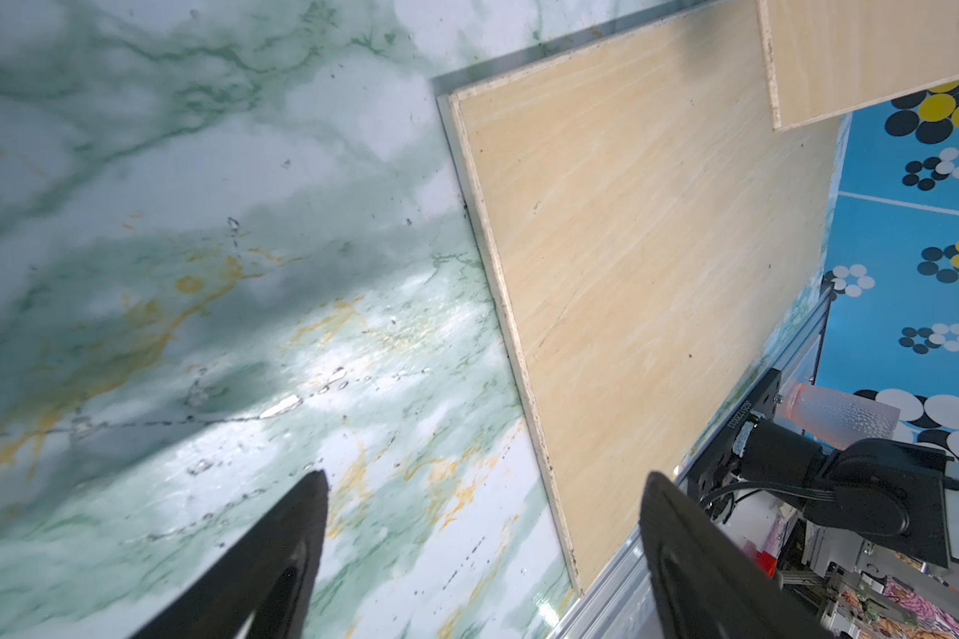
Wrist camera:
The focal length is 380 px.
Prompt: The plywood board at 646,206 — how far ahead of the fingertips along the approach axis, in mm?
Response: I'd say 140 mm.

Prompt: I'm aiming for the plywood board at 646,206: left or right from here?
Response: right

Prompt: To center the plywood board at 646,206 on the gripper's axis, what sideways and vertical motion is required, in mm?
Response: The gripper should go 92 mm to the right and 26 mm up.

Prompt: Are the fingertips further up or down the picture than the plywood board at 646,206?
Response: In the picture, the fingertips appear further down.

